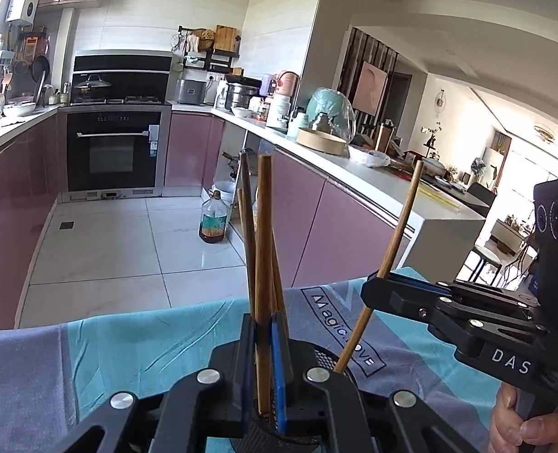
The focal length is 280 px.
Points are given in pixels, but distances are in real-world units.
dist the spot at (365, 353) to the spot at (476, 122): 20.1 feet
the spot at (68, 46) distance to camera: 5.1 feet
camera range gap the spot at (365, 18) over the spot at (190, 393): 8.0 feet
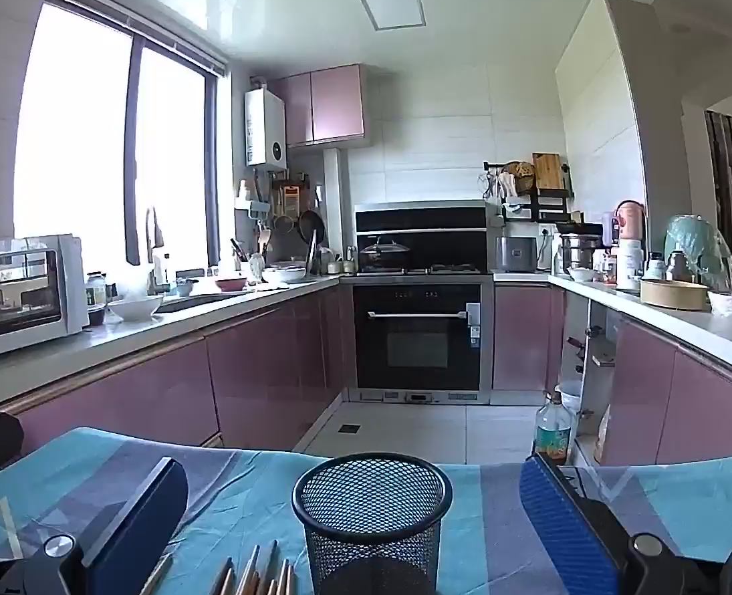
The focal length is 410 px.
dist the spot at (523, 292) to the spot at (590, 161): 3.0 feet
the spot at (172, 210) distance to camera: 6.7 feet
